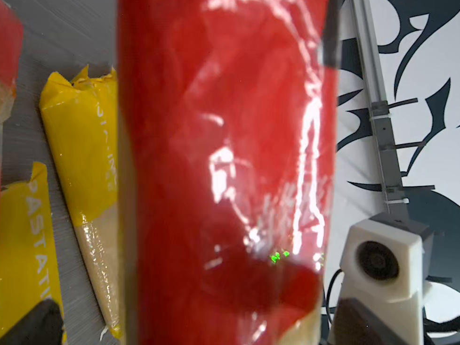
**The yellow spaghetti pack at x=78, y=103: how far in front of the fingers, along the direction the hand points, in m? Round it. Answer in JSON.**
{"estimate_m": 0.26}

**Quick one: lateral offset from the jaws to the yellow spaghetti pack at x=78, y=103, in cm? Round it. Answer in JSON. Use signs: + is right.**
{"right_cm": -12}

